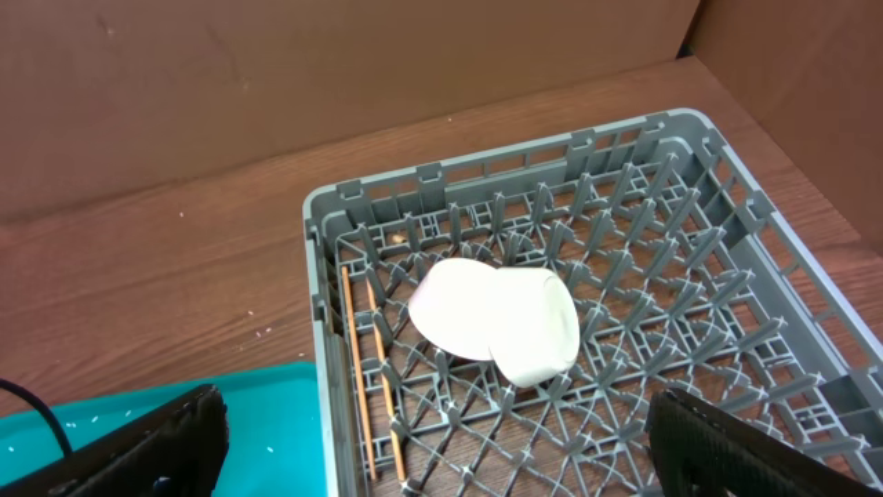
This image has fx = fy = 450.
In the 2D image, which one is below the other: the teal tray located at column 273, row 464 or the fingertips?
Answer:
The teal tray located at column 273, row 464.
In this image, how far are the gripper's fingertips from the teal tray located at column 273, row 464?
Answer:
44.6cm.
